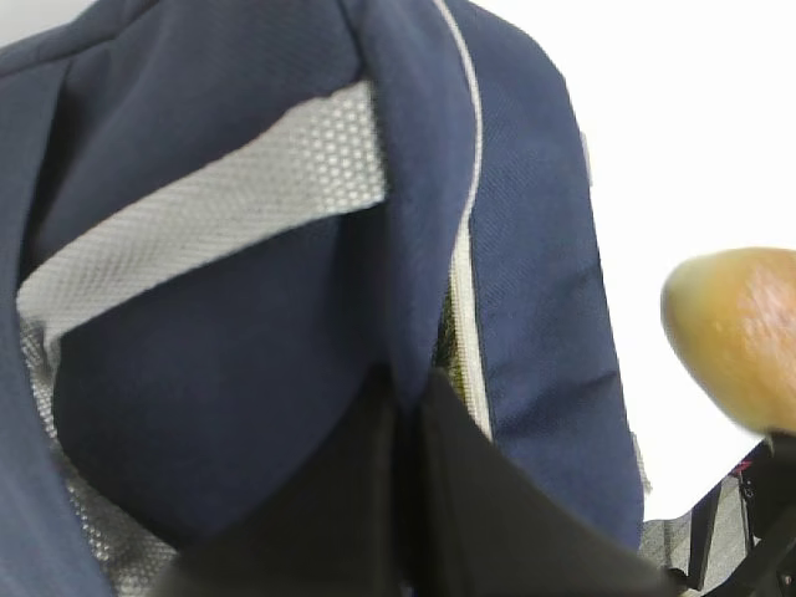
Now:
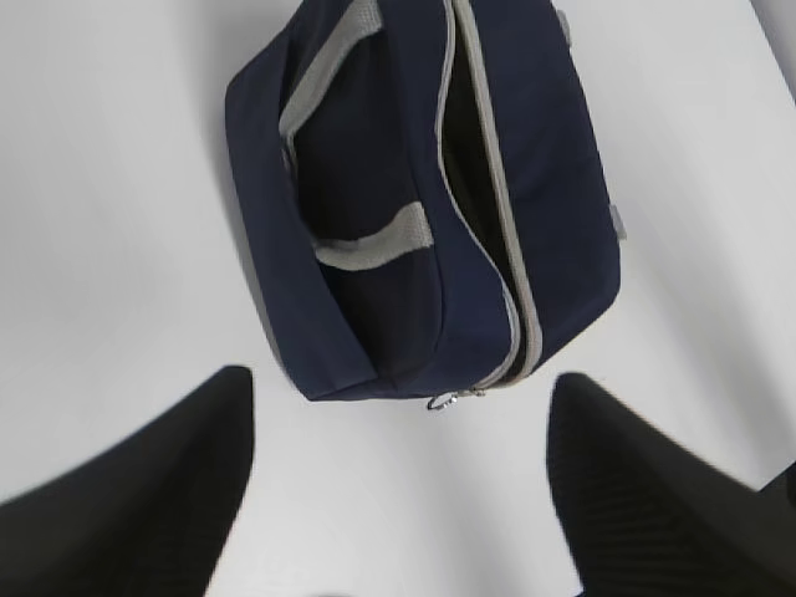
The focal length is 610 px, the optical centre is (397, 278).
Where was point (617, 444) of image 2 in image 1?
on the gripper
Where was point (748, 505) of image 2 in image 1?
on the gripper
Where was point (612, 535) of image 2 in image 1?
on the gripper
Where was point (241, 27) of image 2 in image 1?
out of view
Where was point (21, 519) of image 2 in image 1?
on the gripper
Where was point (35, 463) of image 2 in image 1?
out of view
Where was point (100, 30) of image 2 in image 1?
out of view
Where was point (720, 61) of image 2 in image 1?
out of view
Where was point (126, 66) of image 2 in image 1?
out of view
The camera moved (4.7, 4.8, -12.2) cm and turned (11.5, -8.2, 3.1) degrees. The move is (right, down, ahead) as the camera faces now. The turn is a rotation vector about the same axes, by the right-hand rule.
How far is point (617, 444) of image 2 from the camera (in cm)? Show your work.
In image 1: it moves with the camera, so can't triangulate
Estimated depth ~ 9.0 cm
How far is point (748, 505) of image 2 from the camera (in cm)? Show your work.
In image 1: it moves with the camera, so can't triangulate
Estimated depth ~ 7.4 cm
